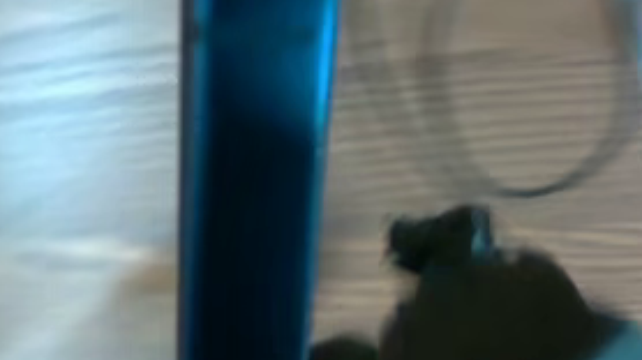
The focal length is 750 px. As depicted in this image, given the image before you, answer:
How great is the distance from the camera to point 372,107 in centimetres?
47.1

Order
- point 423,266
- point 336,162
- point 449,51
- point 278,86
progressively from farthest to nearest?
point 449,51, point 336,162, point 423,266, point 278,86

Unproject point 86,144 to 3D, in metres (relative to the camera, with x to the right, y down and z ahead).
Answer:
(-0.123, -0.019, 0.380)

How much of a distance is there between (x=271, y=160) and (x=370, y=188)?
0.422 metres

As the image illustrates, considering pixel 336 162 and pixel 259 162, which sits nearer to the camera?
pixel 259 162

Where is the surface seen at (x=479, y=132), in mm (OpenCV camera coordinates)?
(100, -31, 513)

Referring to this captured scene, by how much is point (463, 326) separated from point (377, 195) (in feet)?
0.843

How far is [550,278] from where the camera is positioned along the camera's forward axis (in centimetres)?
22.1

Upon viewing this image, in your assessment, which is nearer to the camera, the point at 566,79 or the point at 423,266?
the point at 423,266

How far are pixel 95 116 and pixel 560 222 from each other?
33.2 centimetres

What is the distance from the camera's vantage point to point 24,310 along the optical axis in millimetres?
366

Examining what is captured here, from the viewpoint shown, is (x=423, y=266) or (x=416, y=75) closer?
(x=423, y=266)

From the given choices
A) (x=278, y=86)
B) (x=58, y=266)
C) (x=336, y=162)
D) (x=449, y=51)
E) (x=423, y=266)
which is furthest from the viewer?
(x=449, y=51)

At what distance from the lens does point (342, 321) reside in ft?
1.520

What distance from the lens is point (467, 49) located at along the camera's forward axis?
1.663ft

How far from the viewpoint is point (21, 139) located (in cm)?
36.4

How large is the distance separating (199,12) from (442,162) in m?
0.458

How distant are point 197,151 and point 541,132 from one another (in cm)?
51.4

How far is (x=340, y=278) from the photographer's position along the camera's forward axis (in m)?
0.462

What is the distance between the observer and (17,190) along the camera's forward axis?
0.364 m

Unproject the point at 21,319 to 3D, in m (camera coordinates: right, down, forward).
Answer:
(-0.153, 0.072, 0.366)

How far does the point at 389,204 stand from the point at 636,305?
23.1 centimetres

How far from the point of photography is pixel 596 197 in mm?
568
